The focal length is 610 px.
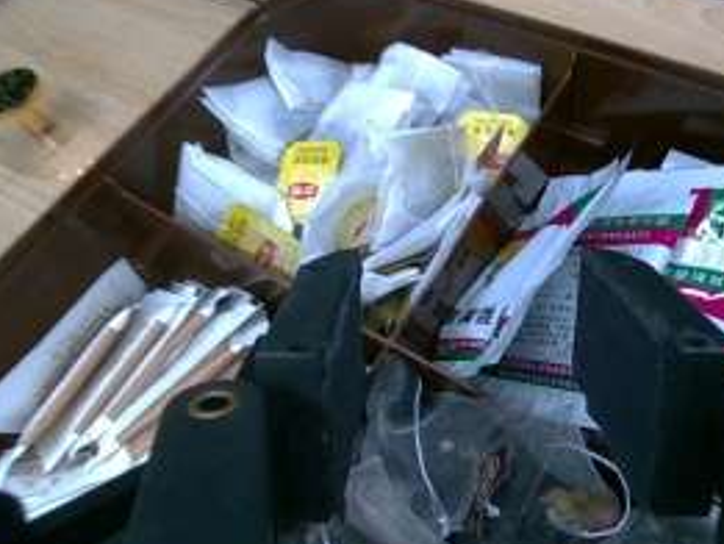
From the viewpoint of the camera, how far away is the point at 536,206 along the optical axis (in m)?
0.23

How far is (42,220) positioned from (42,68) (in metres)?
0.18

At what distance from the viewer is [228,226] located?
0.729 feet

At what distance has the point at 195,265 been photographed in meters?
0.22

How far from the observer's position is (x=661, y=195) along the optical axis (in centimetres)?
19.0

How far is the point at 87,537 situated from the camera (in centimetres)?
6.6

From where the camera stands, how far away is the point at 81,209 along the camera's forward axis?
221 millimetres

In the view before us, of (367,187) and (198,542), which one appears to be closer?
(198,542)

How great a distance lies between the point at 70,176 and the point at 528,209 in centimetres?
22.6

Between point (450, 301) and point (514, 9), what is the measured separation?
188 millimetres

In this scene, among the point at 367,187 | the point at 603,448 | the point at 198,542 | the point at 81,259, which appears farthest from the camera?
the point at 81,259

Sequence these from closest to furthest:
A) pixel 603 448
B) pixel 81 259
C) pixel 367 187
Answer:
pixel 603 448 < pixel 367 187 < pixel 81 259

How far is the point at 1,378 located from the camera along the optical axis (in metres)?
0.21

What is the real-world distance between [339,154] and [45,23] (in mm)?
267

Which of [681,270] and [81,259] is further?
[81,259]

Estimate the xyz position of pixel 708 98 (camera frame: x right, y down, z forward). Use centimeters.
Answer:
(11.4, -5.7, 18.6)

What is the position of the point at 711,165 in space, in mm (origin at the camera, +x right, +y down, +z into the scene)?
(124, -38, 201)

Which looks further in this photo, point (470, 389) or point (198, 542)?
point (470, 389)

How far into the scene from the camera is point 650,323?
0.241 feet

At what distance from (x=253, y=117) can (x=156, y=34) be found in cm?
15.5

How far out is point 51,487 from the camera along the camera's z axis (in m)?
0.19

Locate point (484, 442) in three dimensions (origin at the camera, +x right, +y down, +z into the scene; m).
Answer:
(0.031, 0.043, 0.151)

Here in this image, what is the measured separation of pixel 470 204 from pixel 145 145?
0.12m
